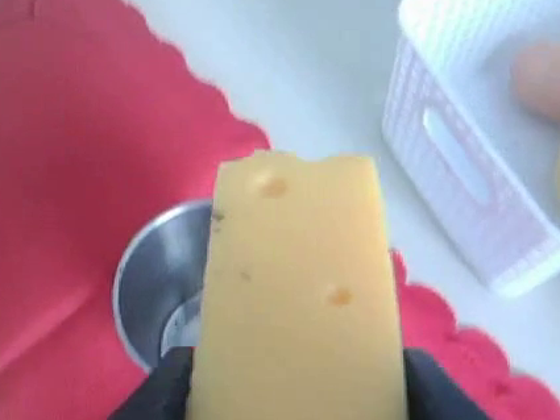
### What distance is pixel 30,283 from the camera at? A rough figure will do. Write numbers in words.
three hundred thirty-four millimetres

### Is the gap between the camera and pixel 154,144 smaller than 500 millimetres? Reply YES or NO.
YES

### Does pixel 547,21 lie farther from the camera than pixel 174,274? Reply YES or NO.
YES

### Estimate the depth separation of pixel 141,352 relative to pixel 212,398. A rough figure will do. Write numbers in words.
one hundred seventy-two millimetres

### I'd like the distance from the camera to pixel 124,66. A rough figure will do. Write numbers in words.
three hundred ninety-four millimetres

